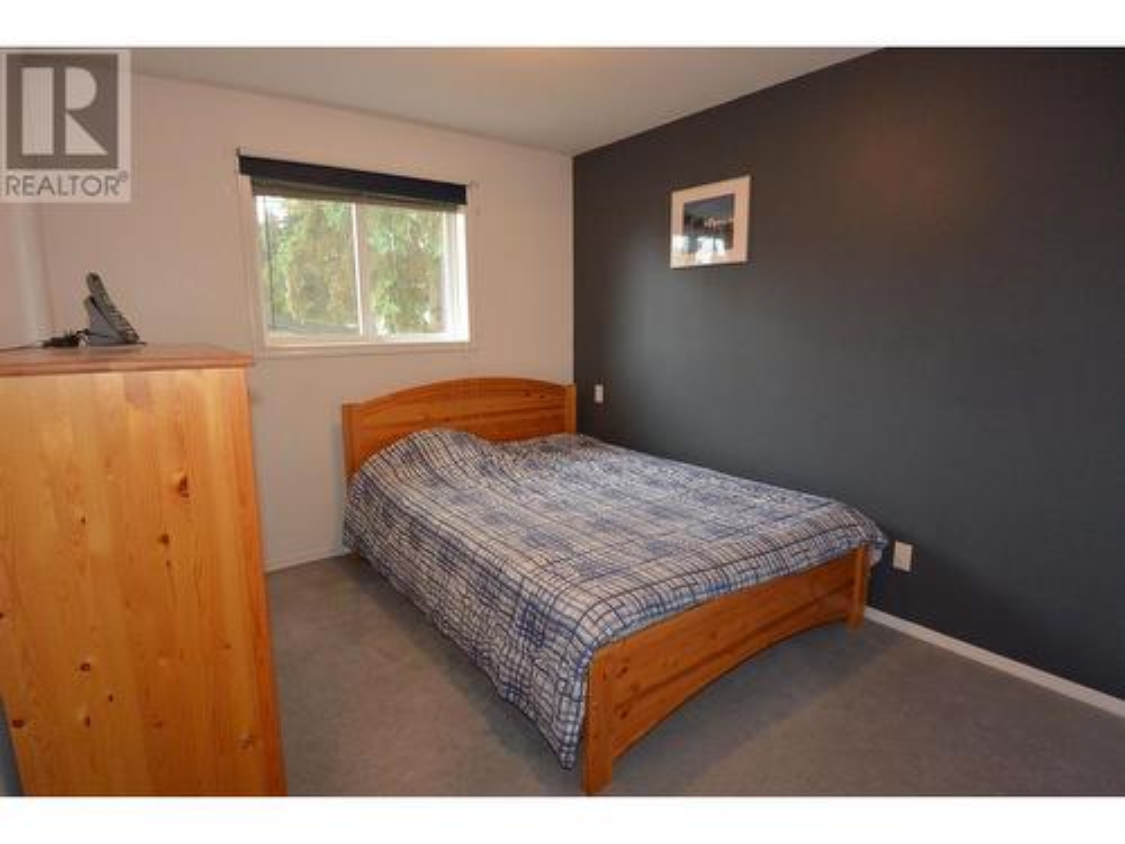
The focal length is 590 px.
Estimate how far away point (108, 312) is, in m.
1.695
